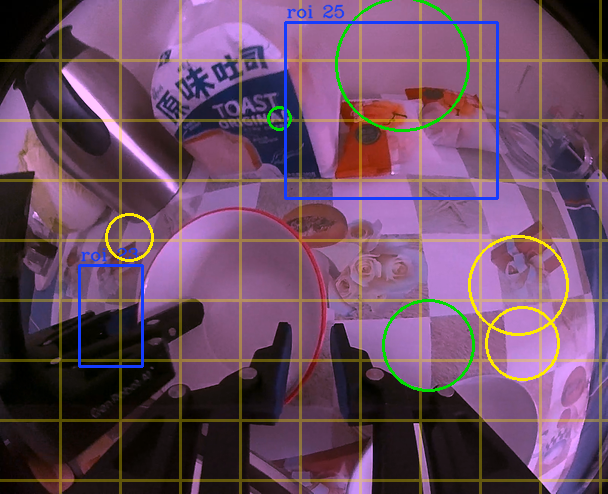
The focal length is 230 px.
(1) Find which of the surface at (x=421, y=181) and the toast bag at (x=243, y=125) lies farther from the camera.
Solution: The surface at (x=421, y=181).
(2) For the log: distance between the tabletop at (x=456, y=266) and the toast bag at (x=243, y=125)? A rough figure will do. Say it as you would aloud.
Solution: Eighteen centimetres.
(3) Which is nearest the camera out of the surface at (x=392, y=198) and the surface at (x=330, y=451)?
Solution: The surface at (x=330, y=451).
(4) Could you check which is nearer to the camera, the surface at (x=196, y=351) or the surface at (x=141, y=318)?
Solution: The surface at (x=141, y=318).
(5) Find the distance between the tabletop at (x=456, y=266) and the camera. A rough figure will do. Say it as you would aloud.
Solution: Fifteen centimetres.
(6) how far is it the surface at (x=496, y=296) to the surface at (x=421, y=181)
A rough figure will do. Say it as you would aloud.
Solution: Twelve centimetres.
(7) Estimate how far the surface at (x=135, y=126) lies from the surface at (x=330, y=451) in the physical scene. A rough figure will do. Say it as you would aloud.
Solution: Thirty-two centimetres.
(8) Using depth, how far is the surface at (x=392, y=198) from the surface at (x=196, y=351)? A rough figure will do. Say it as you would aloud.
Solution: Nineteen centimetres.
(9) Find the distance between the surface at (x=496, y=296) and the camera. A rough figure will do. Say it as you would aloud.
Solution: Thirteen centimetres.
